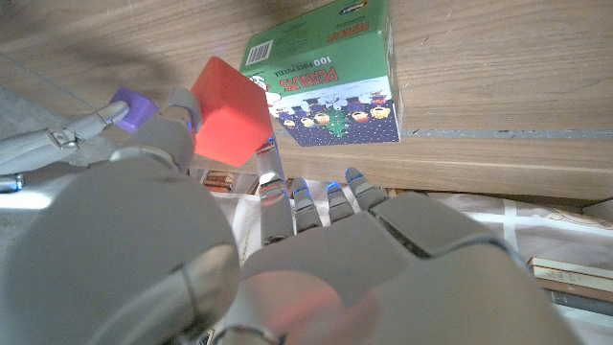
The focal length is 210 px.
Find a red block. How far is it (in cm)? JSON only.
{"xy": [237, 125], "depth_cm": 13.5}
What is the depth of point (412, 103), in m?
0.288
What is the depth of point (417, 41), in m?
0.215
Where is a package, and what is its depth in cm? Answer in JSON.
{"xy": [318, 60], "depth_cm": 19.4}
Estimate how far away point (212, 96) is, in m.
0.125
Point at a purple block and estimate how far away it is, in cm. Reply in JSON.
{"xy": [144, 109], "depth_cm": 26.9}
